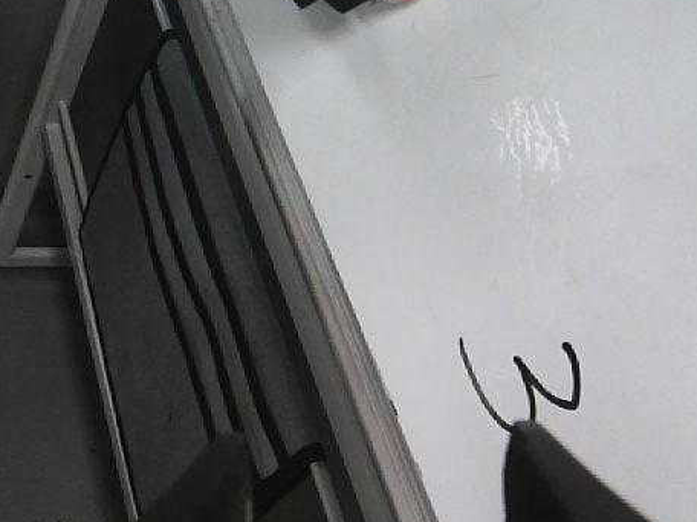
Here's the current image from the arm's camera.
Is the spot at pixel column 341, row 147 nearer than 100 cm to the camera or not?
Yes.
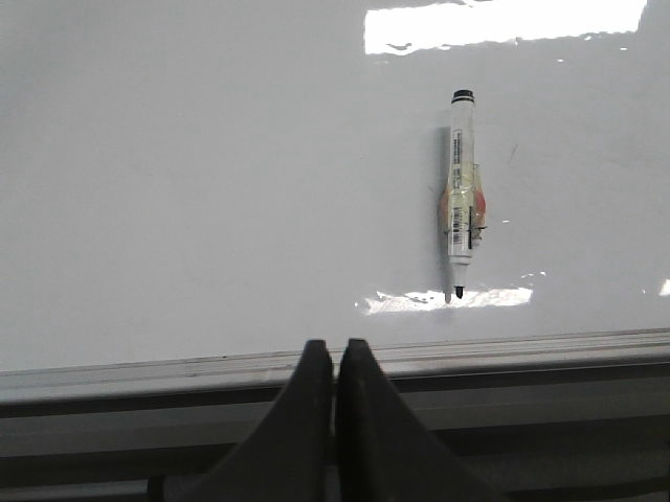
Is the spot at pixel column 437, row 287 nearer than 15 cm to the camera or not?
No.
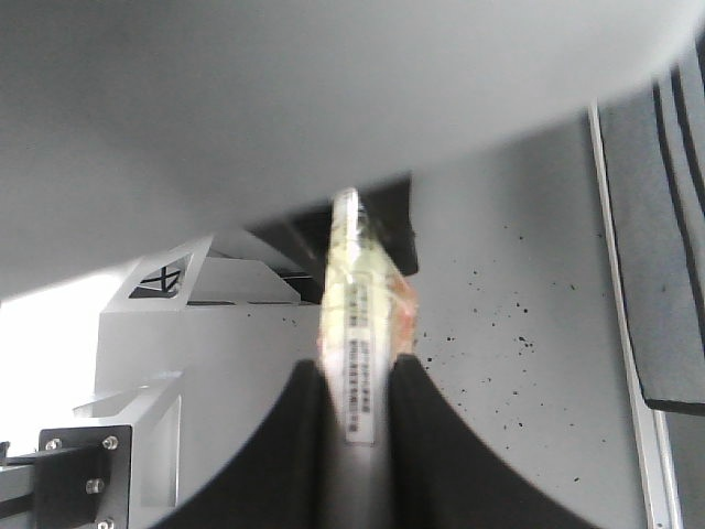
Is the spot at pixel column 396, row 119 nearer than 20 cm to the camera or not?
Yes.
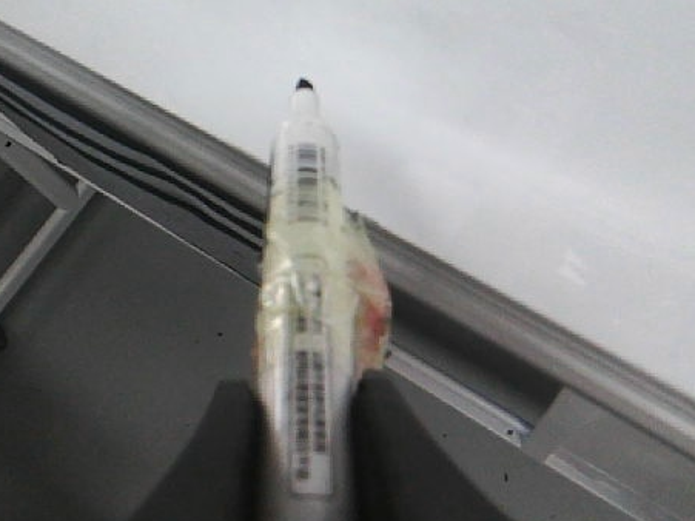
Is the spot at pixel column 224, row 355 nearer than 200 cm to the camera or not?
Yes.
